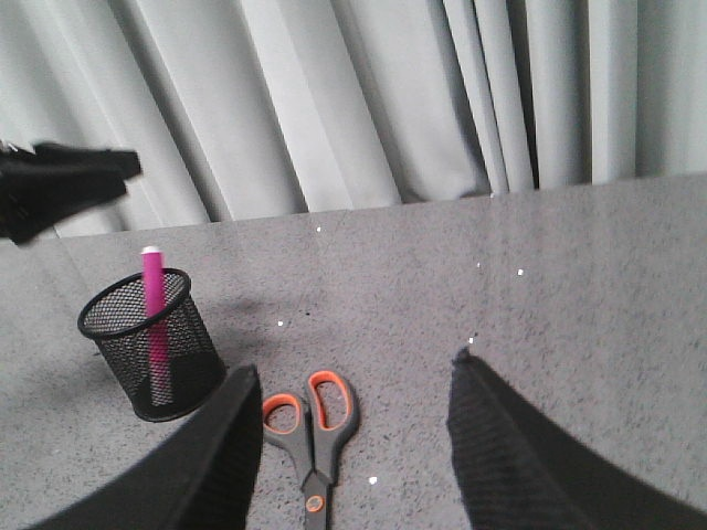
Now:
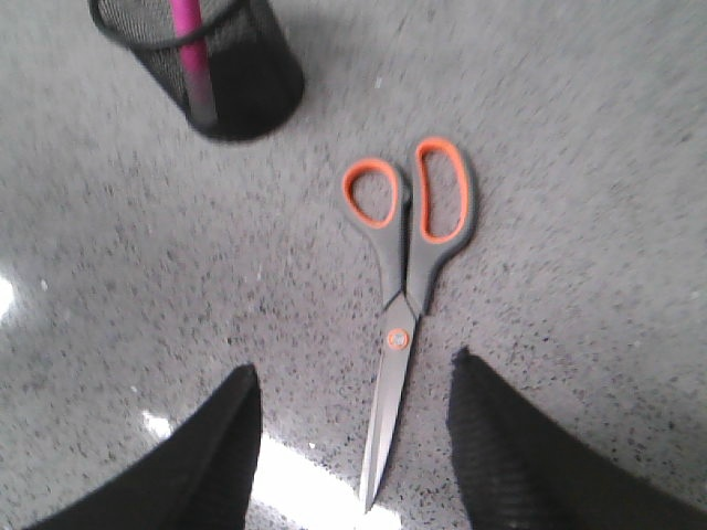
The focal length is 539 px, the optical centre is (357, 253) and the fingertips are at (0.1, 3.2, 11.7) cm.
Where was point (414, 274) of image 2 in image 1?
[319, 455]
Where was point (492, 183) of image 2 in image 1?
[365, 390]
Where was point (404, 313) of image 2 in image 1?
[317, 483]
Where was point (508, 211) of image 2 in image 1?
[379, 403]
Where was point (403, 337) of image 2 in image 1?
[319, 500]
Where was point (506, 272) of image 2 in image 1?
[387, 439]
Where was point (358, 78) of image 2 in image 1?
[264, 357]
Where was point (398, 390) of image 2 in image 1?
out of view
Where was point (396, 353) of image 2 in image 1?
[315, 514]
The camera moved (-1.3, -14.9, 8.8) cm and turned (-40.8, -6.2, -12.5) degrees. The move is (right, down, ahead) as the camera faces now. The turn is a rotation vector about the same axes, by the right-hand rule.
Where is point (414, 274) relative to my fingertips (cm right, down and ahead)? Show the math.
In image 1: (319, 455)
Lens distortion: small
Corrected for the turn = (319, 455) rotated by (40.8, 6.2, 12.5) degrees = (380, 50)
Parallax in y = 50 − 274 = -224 px
Pixels from centre = 50 − 253 = -203 px
Depth = (focal length × move down − pixels from centre × move ahead) / parallax = (539 × (-14.9) − (-203) × 8.8) / (-224) = (-8031.1 − (-1786.4)) / (-224) = -6244.7 / (-224) = 27.9 cm
Right of the camera = (x − centre x) × depth / focal length = (414 − 357) × 27.9 / 539 = 3.0 cm
Down from the camera = (y − centre y) × depth / focal length = (274 − 253) × 27.9 / 539 = 1.1 cm
Offset = (right, down, depth) − fingertips = (3.0, 1.1, 27.9) − (0.1, 3.2, 11.7) = (2.9, -2.1, 16.2) cm
Between the fingers? no
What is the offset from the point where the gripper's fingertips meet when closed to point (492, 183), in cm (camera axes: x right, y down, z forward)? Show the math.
In image 1: (365, 390)
Lens distortion: small
Corrected for the turn = (365, 390) rotated by (40.8, 6.2, 12.5) degrees = (442, -8)
Parallax in y = -8 − 183 = -191 px
Pixels from centre = -8 − 253 = -261 px
Depth = (focal length × move down − pixels from centre × move ahead) / parallax = (539 × (-14.9) − (-261) × 8.8) / (-191) = (-8031.1 − (-2296.8)) / (-191) = -5734.3 / (-191) = 30.0 cm
Right of the camera = (x − centre x) × depth / focal length = (492 − 357) × 30.0 / 539 = 7.5 cm
Down from the camera = (y − centre y) × depth / focal length = (183 − 253) × 30.0 / 539 = -3.9 cm
Offset = (right, down, depth) − fingertips = (7.5, -3.9, 30.0) − (0.1, 3.2, 11.7) = (7.4, -7.1, 18.3) cm
Between the fingers? no
